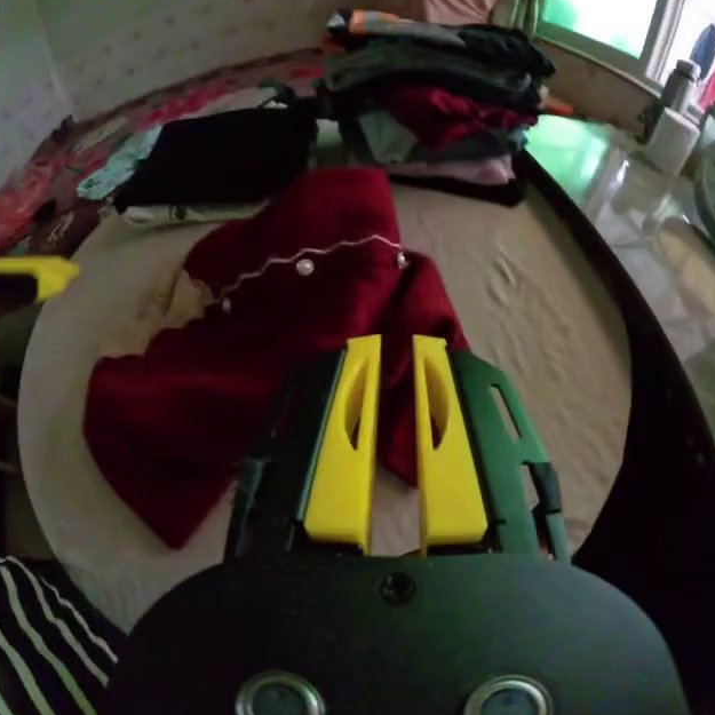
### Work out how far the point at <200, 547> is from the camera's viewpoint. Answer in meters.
About 0.350m.

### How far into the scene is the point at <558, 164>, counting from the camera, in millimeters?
About 607mm.

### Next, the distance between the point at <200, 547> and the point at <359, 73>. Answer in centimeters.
About 79.6cm.

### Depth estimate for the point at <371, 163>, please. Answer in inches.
About 23.7in.

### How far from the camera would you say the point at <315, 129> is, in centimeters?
About 70.1cm.

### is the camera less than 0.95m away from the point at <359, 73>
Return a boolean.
True

